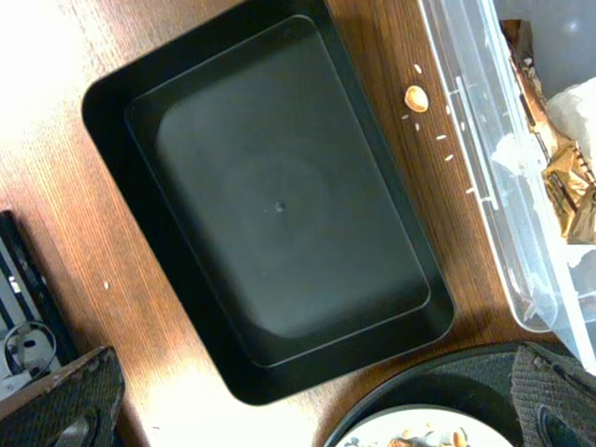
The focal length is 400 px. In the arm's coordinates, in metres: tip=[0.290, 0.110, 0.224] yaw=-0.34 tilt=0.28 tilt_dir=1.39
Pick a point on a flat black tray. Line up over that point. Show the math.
Flat black tray: at (282, 211)
Spot straight below the gripper: (332, 215)
Offset right in the image ≈ -0.040 m
Offset up in the image ≈ 0.003 m
Image right, in the arm's axes = (cos(yaw), sin(yaw)) = (cos(-0.34), sin(-0.34)) = (0.943, -0.333)
Image up, in the arm's axes = (-sin(yaw), cos(yaw)) = (0.333, 0.943)
Move = offset right * image right + offset up * image up = -0.040 * (0.943, -0.333) + 0.003 * (0.333, 0.943) = (-0.037, 0.016) m
Goal = tip + move = (0.290, 0.110) + (-0.037, 0.016) = (0.253, 0.126) m
Distance to move = sqrt((-0.037)^2 + 0.016^2) = 0.040 m
Lined up before the move (within 0.02 m)? 0.040 >= 0.02, so no
